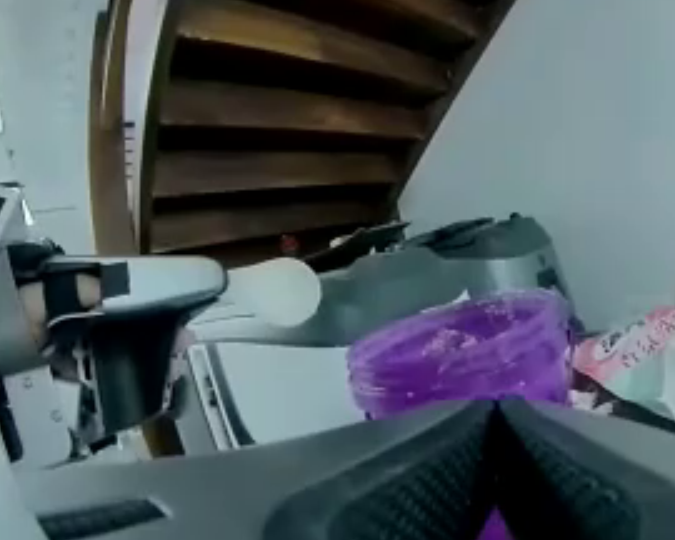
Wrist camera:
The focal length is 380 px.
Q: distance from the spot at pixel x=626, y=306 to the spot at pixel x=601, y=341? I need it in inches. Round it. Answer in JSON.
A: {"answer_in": 44}
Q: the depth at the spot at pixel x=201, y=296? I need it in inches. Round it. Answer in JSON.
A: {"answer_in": 10}
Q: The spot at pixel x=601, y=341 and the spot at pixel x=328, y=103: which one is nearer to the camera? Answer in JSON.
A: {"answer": "spot at pixel x=601, y=341"}
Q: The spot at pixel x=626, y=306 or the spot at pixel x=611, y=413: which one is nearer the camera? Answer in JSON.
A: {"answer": "spot at pixel x=611, y=413"}
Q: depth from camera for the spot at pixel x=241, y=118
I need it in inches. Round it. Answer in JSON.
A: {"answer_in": 52}
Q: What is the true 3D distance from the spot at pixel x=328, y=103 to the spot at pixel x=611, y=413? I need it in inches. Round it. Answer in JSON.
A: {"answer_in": 58}
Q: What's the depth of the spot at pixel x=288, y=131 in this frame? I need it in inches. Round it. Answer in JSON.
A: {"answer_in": 58}
